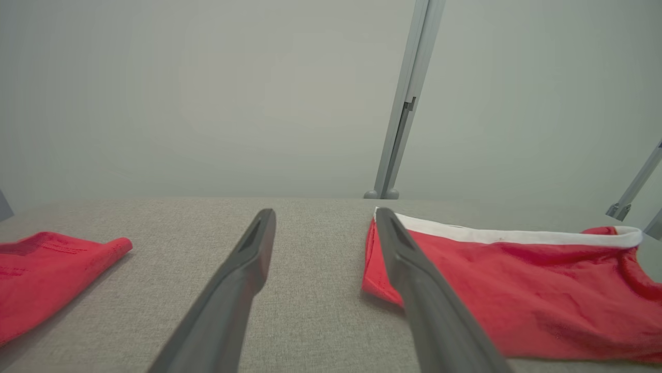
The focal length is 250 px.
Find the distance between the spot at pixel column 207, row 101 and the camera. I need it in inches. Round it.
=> I'd estimate 22 in.
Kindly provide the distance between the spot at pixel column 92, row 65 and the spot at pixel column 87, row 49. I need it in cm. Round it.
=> Just about 3 cm.
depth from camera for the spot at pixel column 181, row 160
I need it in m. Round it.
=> That's 0.61 m.
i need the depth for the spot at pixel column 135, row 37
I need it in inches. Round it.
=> Looks like 19 in.
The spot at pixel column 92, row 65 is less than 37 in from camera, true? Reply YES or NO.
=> YES.
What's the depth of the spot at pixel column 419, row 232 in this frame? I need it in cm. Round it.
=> Depth: 31 cm.
